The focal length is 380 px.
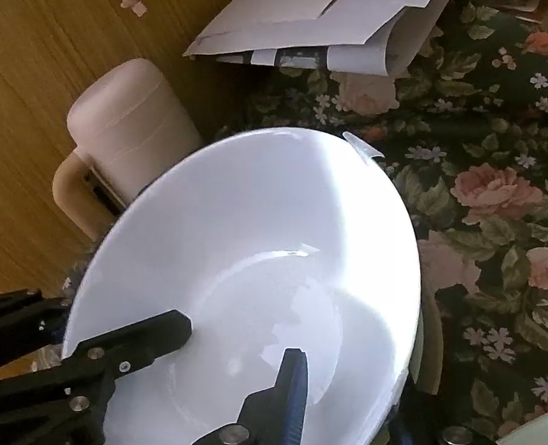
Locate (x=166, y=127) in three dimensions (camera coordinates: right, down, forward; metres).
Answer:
(-0.079, -0.068, 0.263)

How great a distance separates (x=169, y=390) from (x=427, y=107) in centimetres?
23.9

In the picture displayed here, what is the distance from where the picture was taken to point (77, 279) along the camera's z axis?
255 mm

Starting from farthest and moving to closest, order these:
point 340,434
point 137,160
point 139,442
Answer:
1. point 137,160
2. point 139,442
3. point 340,434

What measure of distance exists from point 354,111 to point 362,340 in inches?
8.09

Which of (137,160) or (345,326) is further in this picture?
(137,160)

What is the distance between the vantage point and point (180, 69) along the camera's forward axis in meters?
0.315

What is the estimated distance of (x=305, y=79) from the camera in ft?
0.940

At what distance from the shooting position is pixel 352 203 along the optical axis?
0.428 feet

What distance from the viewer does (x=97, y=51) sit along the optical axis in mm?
268

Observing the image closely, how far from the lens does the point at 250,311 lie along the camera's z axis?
0.161 metres

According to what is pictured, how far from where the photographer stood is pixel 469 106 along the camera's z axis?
22.9cm

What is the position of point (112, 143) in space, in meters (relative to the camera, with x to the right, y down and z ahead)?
(-0.114, -0.056, 0.247)

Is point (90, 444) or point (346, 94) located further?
point (346, 94)

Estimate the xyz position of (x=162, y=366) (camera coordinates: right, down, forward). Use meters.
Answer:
(-0.054, 0.064, 0.164)

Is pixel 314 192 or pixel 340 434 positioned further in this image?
pixel 314 192

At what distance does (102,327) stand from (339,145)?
126 millimetres

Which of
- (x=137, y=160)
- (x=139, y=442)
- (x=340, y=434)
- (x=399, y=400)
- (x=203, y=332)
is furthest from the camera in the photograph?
(x=137, y=160)

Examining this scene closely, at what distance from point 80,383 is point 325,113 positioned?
0.856 ft

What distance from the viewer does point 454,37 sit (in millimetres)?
199

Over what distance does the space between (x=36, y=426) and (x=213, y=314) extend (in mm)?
96

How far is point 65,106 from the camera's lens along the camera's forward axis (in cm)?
27.0

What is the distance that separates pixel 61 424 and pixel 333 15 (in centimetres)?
22.5
